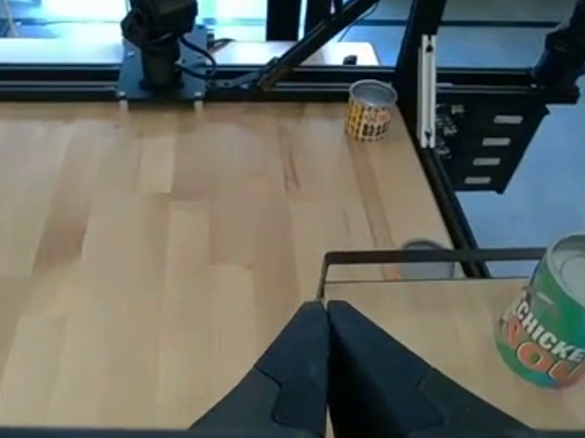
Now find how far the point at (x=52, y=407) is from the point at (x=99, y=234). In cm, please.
~20.6 cm

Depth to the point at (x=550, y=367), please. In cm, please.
~33.1 cm

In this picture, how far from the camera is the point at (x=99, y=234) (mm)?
~590 mm

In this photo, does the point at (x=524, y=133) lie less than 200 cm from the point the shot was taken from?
yes

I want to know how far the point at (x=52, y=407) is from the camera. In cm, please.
~44.8 cm

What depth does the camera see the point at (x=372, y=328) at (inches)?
~3.6 in

